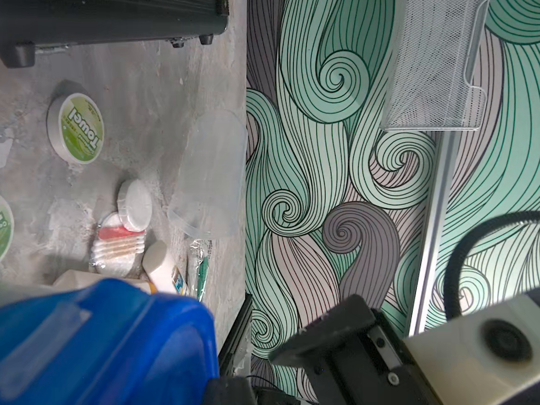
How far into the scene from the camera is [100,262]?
0.23m

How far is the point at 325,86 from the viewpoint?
0.72 m

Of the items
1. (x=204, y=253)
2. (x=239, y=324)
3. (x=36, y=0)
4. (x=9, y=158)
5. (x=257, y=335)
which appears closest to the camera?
(x=36, y=0)

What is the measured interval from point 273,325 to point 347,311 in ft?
2.40

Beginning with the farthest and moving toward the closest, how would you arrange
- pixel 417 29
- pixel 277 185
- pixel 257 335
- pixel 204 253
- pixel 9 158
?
pixel 257 335
pixel 277 185
pixel 417 29
pixel 204 253
pixel 9 158

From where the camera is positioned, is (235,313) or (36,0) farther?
(235,313)

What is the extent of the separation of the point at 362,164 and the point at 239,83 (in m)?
0.33

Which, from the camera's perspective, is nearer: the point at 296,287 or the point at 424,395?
the point at 424,395

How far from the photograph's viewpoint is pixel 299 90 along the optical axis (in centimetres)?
72.5

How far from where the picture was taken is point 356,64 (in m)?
0.70

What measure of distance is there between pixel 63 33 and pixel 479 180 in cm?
79.6

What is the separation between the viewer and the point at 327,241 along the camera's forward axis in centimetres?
80.0

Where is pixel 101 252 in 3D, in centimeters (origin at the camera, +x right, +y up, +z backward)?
(-13.6, -3.8, -23.2)

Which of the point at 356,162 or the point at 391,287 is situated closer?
the point at 356,162

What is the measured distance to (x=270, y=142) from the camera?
759 millimetres

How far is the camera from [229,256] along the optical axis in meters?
0.61

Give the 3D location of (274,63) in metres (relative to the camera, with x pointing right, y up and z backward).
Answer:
(0.005, 0.291, -0.716)

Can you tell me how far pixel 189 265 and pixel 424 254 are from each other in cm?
57.9

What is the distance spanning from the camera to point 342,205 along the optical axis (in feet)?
2.54

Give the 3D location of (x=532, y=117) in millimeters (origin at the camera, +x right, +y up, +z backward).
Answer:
(497, 151, -690)

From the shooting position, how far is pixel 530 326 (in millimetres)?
172

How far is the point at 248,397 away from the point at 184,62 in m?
0.36

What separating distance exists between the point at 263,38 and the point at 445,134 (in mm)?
426
